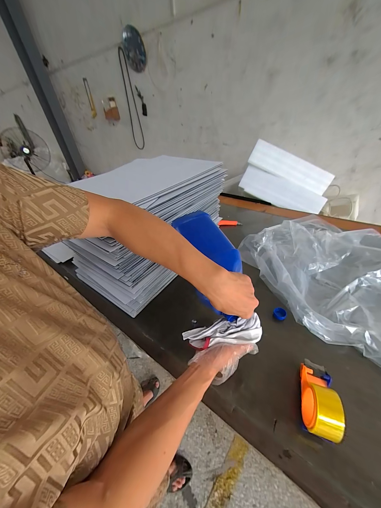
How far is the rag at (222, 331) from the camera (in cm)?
43.8
